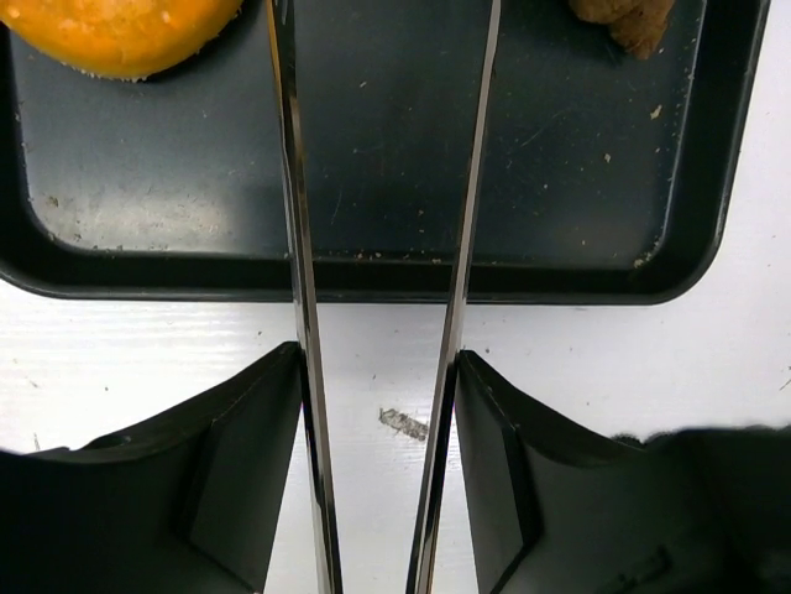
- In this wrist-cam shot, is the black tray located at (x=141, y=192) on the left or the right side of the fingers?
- Left, no doubt.
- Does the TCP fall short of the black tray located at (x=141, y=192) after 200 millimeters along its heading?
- nope
